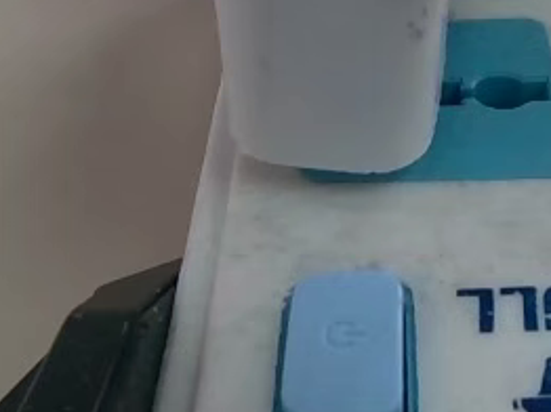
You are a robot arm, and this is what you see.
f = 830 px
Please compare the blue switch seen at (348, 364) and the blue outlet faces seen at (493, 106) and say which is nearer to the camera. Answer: The blue switch.
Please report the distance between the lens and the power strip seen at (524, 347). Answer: 75 mm.
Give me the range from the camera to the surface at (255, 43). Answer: 81 mm.
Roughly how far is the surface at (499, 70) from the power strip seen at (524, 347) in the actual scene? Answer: 43 mm.
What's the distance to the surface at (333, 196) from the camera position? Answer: 94 mm.
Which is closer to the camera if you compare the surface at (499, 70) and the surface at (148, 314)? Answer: The surface at (148, 314).
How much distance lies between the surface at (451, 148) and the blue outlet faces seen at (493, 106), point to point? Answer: 15 mm.
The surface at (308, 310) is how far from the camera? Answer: 78 mm.
